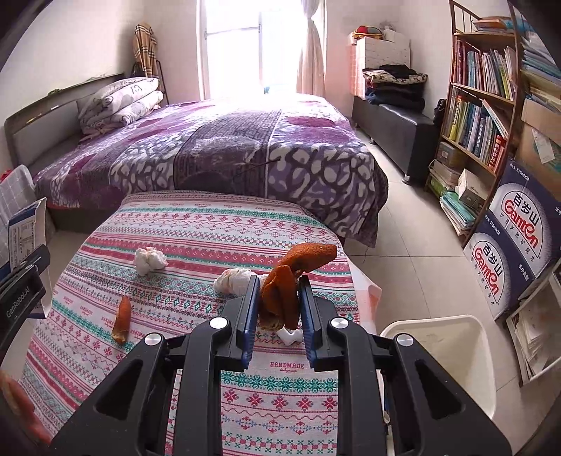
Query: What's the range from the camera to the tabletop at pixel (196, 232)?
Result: ~38.4 centimetres.
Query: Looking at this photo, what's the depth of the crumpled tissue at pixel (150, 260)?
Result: ~30.6 centimetres.
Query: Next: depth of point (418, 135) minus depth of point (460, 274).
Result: ~27.9 centimetres.
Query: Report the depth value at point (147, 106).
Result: ~133.6 centimetres.
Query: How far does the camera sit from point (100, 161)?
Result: ~57.7 centimetres.
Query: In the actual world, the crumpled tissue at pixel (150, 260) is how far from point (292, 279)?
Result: ~30.0 centimetres.
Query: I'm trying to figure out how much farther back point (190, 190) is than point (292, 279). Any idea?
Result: ~43.2 centimetres.
